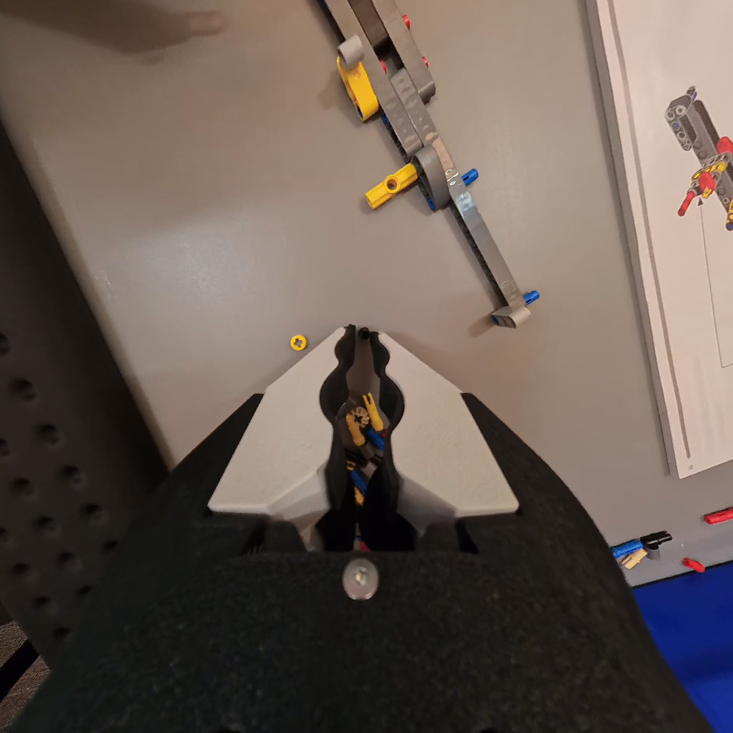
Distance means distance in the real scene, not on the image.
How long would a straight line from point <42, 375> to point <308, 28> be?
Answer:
roughly 18.5cm
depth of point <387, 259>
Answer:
It's about 15.0cm away.
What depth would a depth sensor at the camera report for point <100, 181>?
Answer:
Approximately 13.6cm.
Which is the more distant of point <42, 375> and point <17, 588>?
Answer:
It would be point <17, 588>.
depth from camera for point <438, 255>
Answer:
Estimated at 15.1cm.
